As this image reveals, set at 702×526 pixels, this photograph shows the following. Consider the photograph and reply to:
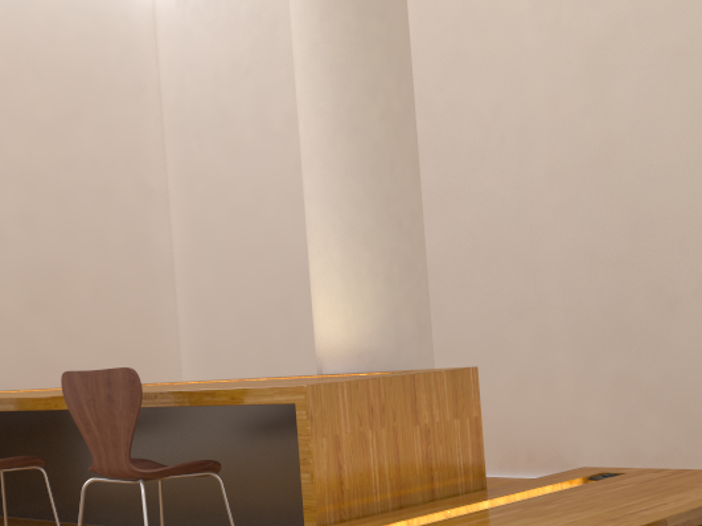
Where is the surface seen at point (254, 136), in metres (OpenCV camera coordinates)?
(-0.57, -0.74, 6.95)

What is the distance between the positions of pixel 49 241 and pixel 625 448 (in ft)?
11.5

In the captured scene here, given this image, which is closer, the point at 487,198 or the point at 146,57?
the point at 487,198

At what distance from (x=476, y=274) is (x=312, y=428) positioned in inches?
113

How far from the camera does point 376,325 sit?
13.3 ft

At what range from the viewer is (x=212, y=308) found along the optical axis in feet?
23.7

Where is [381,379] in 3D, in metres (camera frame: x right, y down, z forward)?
(0.09, 0.33, 3.32)

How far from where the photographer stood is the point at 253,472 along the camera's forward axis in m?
4.31

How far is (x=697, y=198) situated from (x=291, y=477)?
217cm

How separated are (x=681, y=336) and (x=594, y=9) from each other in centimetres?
152

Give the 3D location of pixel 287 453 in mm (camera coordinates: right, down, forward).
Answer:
(-229, 689, 4188)

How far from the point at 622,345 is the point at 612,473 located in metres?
1.59

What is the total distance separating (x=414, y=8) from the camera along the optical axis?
20.1 ft

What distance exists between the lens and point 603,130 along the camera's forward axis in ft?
17.7

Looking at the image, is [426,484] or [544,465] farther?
[544,465]

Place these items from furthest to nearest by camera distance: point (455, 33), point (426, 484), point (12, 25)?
point (12, 25) → point (455, 33) → point (426, 484)

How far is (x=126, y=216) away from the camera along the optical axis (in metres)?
7.24

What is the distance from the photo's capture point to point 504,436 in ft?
18.8

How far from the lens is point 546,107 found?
559cm

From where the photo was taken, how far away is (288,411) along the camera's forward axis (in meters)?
4.18

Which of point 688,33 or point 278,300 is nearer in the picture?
point 688,33

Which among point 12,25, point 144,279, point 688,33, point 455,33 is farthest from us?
point 144,279

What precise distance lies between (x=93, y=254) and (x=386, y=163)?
3362mm
